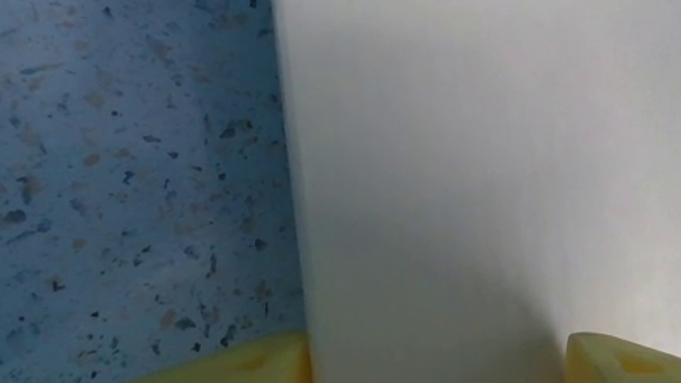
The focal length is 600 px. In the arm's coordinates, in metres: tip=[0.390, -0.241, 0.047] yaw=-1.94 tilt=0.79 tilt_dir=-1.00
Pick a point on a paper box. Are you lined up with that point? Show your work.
Paper box: at (603, 28)
Spot straight below the gripper: (440, 363)
Gap right in the image ≈ 0.022 m
Gap up in the image ≈ 0.054 m
Image right, in the arm's axes = (cos(yaw), sin(yaw)) = (cos(-1.94), sin(-1.94)) = (-0.361, -0.933)
Image up, in the arm's axes = (-sin(yaw), cos(yaw)) = (0.933, -0.361)
Move = gap right × image right + gap up × image up = 0.022 × (-0.361, -0.933) + 0.054 × (0.933, -0.361) = (0.042, -0.040) m
Goal = tip + move = (0.390, -0.241) + (0.042, -0.040) = (0.432, -0.281) m
Distance to move = √(0.042² + (-0.040)²) = 0.058 m
Lined up (within 0.02 m)? 0.058 ≥ 0.02, so no
